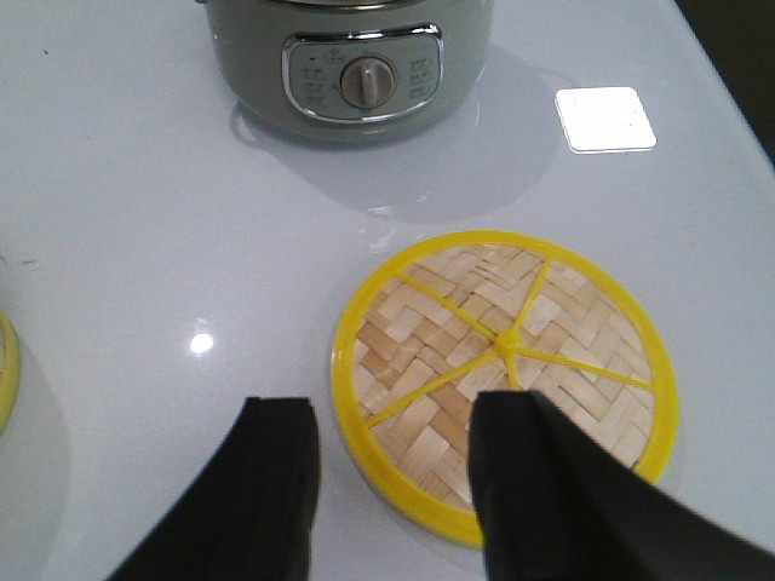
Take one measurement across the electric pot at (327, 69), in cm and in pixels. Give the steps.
Physical span ≈ 21.7 cm
Opposite edges: (222, 70), (480, 70)
Span in pixels = 480 − 222 = 258 px
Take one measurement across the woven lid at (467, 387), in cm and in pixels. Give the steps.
Physical span ≈ 22.0 cm
Opposite edges: (344, 433), (648, 320)
Span in pixels = √((648 − 344)² + (433 − 320)²) = 324 px
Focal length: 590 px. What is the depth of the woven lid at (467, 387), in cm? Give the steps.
Depth = focal length × physical span ÷ span in pixels = 590 × 22.0 ÷ 324 = 40.1 cm
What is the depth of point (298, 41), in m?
0.425
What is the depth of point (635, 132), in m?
0.543
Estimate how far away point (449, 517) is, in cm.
33.8
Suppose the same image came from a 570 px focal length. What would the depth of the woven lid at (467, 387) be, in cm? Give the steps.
Depth = focal length × physical span ÷ span in pixels = 570 × 22.0 ÷ 324 = 38.7 cm
